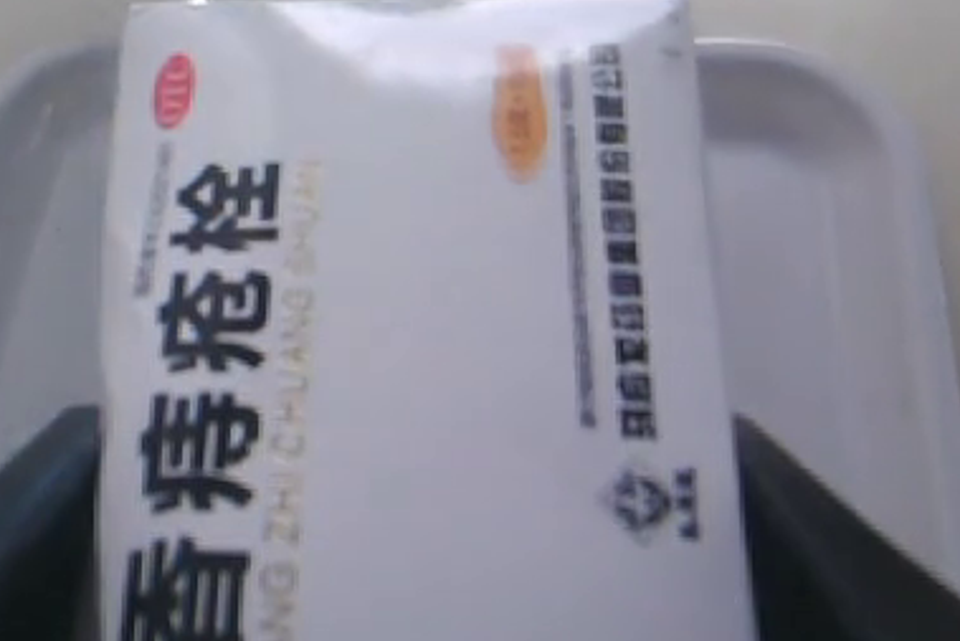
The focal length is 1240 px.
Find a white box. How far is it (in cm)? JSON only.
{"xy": [424, 568], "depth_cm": 8.8}
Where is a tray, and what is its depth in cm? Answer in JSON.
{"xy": [842, 363], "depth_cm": 22.7}
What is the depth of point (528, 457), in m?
0.09
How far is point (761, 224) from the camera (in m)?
0.24
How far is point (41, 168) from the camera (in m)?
0.26
